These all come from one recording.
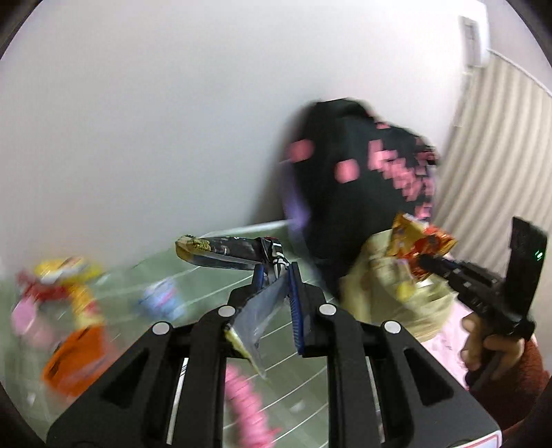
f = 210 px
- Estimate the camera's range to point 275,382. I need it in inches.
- roughly 9.2 inches
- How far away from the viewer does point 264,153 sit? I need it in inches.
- roughly 13.5 inches
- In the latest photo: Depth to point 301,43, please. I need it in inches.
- roughly 9.6 inches
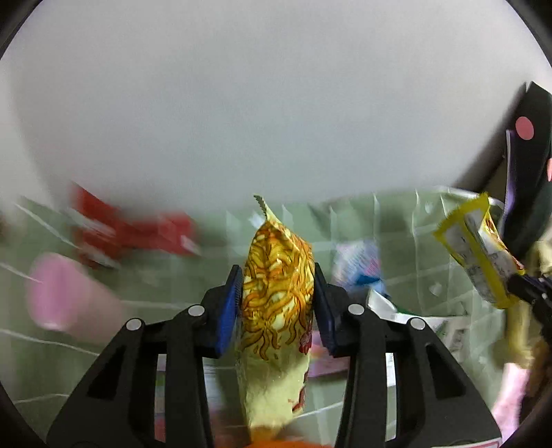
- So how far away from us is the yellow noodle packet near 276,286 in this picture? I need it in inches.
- roughly 3.4 inches
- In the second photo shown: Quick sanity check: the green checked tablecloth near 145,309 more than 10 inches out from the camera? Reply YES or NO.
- NO
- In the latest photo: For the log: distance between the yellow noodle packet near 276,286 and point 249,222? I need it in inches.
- roughly 3.3 inches
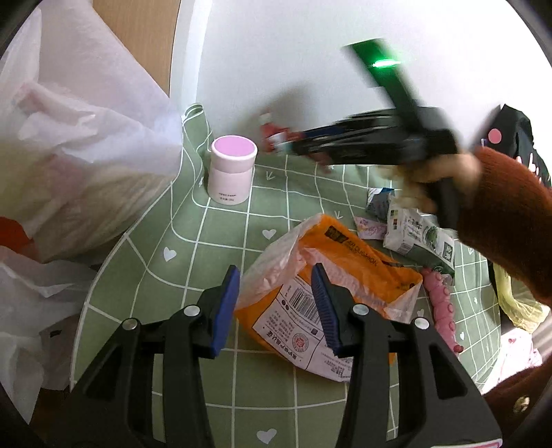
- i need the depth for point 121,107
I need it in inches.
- roughly 3.1 inches
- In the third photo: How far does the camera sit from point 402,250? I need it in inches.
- roughly 9.1 inches
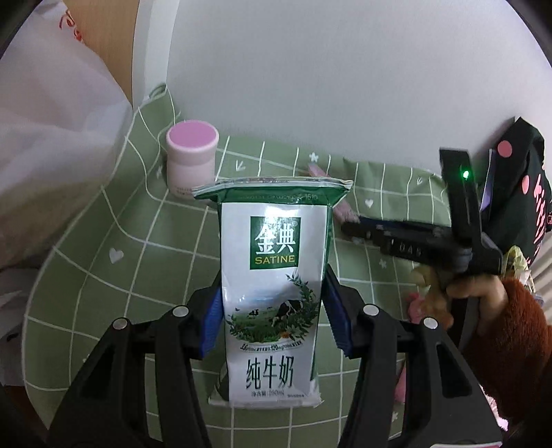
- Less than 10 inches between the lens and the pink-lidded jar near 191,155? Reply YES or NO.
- YES
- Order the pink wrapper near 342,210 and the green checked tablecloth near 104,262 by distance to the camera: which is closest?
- the green checked tablecloth
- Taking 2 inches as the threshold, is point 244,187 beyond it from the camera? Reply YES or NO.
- YES
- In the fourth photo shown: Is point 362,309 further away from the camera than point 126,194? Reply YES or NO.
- NO
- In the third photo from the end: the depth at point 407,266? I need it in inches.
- roughly 6.8 inches
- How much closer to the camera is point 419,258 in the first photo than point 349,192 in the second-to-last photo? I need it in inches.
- 4.6 inches
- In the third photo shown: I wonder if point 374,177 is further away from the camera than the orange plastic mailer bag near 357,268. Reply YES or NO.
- YES
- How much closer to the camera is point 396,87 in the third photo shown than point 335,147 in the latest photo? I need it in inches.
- 6.8 inches
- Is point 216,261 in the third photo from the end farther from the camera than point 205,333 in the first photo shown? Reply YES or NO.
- YES
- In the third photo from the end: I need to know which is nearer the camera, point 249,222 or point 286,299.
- point 286,299
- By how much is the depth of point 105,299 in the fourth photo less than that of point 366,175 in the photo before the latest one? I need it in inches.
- 8.1 inches
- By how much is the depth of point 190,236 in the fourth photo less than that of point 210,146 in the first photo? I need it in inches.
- 3.6 inches
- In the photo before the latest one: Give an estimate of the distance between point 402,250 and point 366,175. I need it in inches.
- roughly 5.9 inches
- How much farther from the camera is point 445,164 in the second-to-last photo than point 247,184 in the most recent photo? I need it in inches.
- 1.1 inches
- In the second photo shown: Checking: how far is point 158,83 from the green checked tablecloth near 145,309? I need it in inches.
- roughly 5.6 inches
